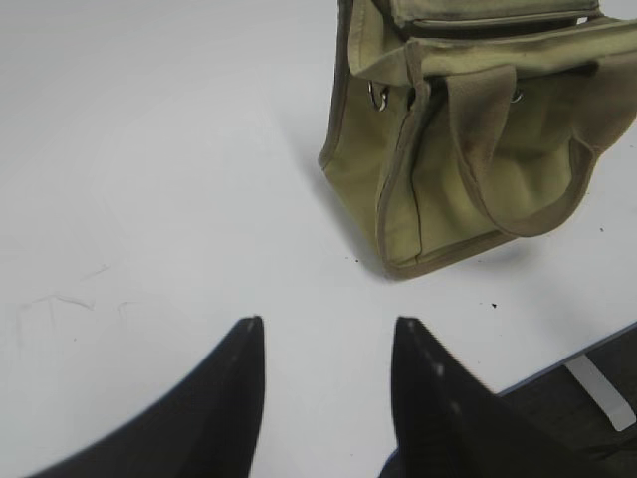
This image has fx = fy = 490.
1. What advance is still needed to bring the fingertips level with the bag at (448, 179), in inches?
8.8 inches
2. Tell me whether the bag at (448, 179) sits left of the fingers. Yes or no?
No
